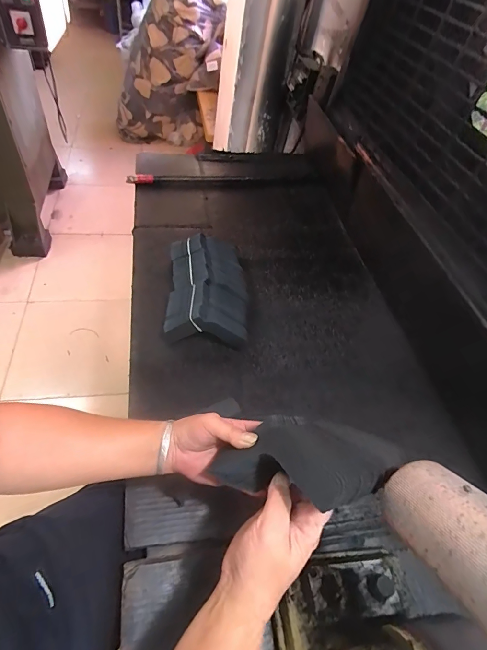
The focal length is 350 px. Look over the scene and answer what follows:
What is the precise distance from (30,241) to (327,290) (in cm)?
160.9

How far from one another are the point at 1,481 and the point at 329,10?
1.358 m

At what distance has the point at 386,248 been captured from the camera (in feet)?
2.753

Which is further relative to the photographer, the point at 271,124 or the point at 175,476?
the point at 271,124

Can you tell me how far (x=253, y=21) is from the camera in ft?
3.915

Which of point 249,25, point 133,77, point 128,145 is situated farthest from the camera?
point 128,145

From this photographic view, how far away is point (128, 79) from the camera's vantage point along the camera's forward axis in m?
2.137

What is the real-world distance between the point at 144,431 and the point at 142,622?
0.232 meters

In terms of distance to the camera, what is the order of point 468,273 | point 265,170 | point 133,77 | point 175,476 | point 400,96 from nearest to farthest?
point 175,476, point 468,273, point 400,96, point 265,170, point 133,77

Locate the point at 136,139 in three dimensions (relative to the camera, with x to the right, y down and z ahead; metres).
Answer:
(-0.779, -1.331, 2.423)

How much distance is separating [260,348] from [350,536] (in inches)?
12.60

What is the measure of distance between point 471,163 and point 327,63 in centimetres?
70.3

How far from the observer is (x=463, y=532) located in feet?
0.739

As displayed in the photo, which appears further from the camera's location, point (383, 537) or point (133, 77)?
point (133, 77)

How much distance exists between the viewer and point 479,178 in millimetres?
580

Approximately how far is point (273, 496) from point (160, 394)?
0.332 meters

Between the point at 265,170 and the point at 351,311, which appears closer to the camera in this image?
the point at 351,311

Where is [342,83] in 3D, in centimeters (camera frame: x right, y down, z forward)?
(24.9, -62.9, 92.6)

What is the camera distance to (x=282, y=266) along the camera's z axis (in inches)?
32.66

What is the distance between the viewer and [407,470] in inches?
11.19

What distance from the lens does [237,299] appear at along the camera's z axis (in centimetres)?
70.7

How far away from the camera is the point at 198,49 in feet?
6.404

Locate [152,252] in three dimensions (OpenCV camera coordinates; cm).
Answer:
(-22.5, -17.6, 82.3)
